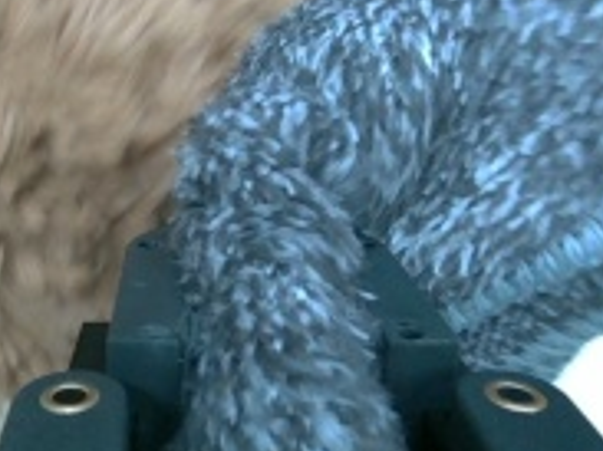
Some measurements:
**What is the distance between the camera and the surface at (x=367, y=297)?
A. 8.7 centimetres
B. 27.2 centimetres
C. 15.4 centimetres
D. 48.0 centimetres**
A.

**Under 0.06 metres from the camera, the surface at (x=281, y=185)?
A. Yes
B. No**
B.

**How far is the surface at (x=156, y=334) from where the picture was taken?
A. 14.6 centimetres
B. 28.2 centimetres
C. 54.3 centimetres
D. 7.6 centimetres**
D.

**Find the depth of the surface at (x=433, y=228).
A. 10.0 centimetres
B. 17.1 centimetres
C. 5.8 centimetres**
A.

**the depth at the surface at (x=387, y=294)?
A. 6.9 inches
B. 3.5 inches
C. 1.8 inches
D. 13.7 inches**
B.

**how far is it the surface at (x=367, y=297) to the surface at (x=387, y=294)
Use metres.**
0.003 metres.

